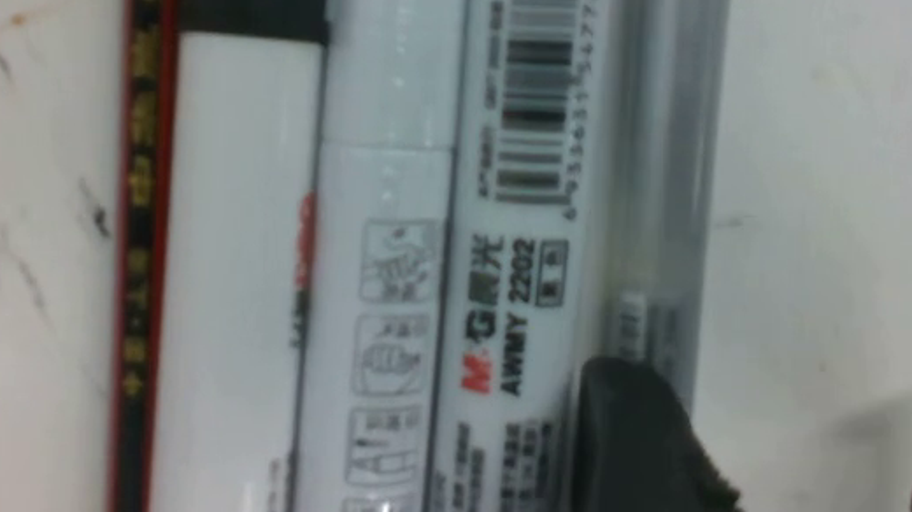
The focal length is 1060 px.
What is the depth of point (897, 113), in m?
0.120
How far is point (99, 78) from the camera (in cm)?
12.3
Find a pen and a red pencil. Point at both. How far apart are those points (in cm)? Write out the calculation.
Pen: pixel (672, 134), depth ≈ 11.5 cm
Red pencil: pixel (148, 221), depth ≈ 12.2 cm
Offset in the image plane ≈ 5.9 cm
Depth offset = 12.2 - 11.5 = 0.7 cm
Total distance = √(offset in the image plane² + depth offset²) = √(5.9² + 0.7²) = 5.9 cm
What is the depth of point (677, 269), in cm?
11.7
